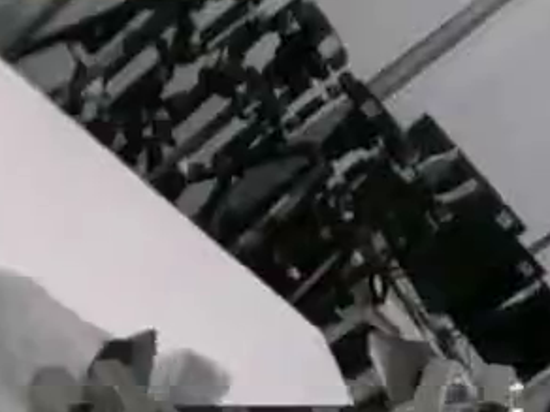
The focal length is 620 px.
For this image, determine the depth of the point at x=451, y=104.
=> approx. 2.15 metres
Looking at this photo, what's the depth of the point at x=307, y=49?
=> approx. 1.28 metres
How much is the distance from the point at x=311, y=142 to the point at x=40, y=249?
=> approx. 1.14 metres
Estimate the real-world distance between the point at x=339, y=264 and the point at x=307, y=49.
=> approx. 0.59 metres
Any idea how far the point at x=466, y=226 is from the point at x=535, y=98?
=> approx. 0.76 metres
what is distance of the point at x=311, y=142 to the camera
=> approx. 1.50 metres
Which is further into the scene, the point at x=339, y=264 or the point at x=535, y=98?
=> the point at x=535, y=98
How much distance separates the camera from the point at x=40, y=249?
=> approx. 0.40 metres
